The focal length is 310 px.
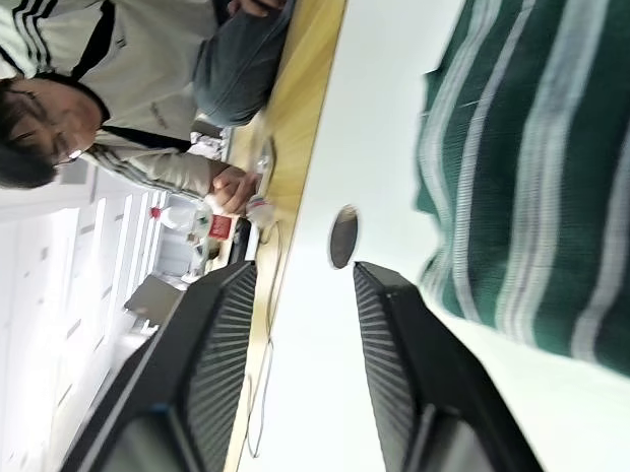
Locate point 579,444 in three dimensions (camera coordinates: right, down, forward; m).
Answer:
(0.075, 0.059, 0.083)

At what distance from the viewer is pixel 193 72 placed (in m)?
0.805

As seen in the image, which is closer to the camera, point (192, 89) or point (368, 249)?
point (368, 249)

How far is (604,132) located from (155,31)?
3.012ft

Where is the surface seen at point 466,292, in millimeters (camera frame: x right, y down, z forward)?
(57, 22, 115)

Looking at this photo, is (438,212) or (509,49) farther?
(438,212)

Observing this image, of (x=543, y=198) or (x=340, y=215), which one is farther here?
(x=340, y=215)

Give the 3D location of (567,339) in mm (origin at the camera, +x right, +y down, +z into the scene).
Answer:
(72, 30, 87)

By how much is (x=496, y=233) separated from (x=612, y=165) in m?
0.035

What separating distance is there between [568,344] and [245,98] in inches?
30.73

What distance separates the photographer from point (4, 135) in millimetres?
546

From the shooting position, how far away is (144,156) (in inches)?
31.64

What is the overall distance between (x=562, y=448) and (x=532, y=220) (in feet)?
0.224

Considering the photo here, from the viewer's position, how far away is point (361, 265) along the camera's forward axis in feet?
0.346

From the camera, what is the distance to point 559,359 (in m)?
0.093

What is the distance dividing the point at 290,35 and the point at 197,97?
0.889 ft

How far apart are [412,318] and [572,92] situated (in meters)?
0.087

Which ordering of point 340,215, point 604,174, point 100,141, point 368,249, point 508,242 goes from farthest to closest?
1. point 100,141
2. point 340,215
3. point 368,249
4. point 508,242
5. point 604,174

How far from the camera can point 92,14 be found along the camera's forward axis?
2.141 feet

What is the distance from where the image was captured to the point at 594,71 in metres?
0.089

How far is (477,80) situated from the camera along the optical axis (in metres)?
0.129

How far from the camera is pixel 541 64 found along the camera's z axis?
10.5 centimetres

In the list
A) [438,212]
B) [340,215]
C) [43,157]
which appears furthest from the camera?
[43,157]
